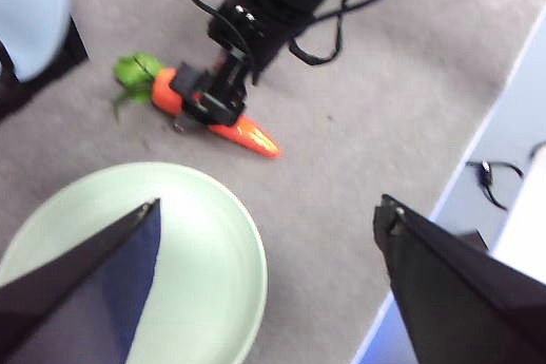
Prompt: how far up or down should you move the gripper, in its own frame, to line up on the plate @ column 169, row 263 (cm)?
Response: 17.4 down

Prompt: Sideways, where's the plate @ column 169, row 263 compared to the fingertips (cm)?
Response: 8.1 to the left

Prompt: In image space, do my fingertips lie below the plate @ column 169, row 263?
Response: no

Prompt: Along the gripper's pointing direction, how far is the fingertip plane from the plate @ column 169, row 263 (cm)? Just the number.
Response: 20.4

